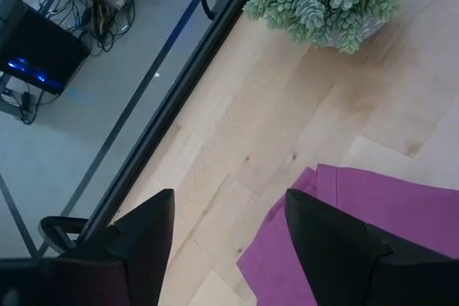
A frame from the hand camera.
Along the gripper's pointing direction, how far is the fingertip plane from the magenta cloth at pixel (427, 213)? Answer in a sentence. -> The axial distance from the jaws to the magenta cloth at pixel (427, 213) is 7 cm.
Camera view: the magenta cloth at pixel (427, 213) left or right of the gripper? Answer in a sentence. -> The magenta cloth at pixel (427, 213) is positioned to the gripper's right.
